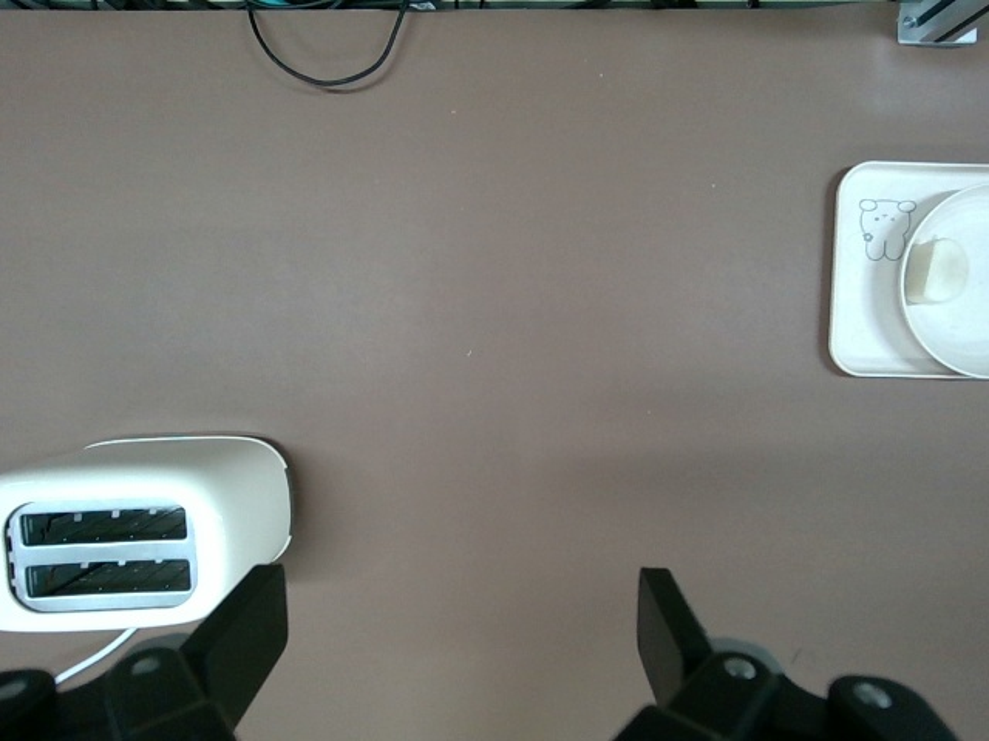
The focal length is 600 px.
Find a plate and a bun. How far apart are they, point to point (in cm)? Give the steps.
Plate: at (960, 318), depth ~ 62.3 cm
Bun: at (934, 274), depth ~ 62.0 cm
Difference across the image ~ 5.5 cm
Depth difference = 62.3 - 62.0 = 0.3 cm
Straight-line distance = sqrt(difference across the image**2 + depth difference**2) = sqrt(5.5**2 + 0.3**2) = 5.5 cm
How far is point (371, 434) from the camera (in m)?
0.623
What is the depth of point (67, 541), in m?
0.480
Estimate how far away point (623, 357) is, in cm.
62.3
